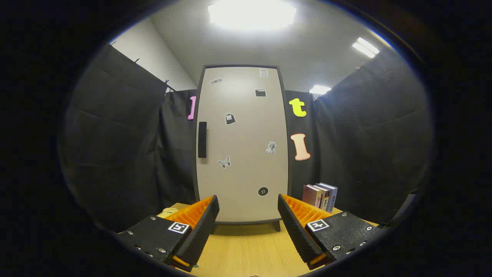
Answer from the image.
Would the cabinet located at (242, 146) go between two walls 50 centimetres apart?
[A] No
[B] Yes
[B]
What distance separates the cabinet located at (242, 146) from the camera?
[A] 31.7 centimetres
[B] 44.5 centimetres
[B]
